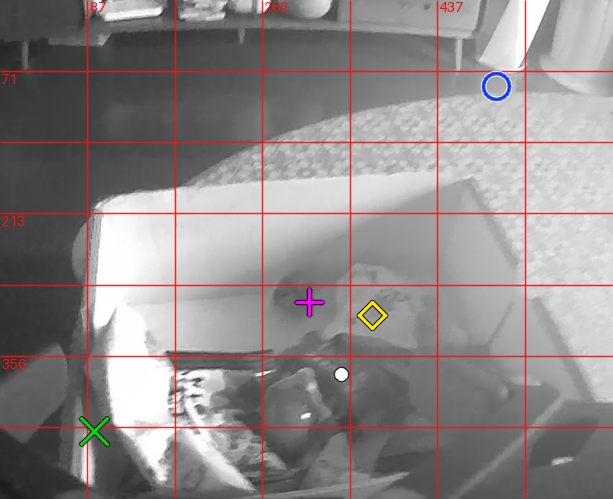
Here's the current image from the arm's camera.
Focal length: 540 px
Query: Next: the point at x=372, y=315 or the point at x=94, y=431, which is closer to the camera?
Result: That would be the point at x=94, y=431.
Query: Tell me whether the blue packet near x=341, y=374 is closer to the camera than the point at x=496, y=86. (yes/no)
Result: yes
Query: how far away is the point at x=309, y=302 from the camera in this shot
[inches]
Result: Depth: 16.4 inches.
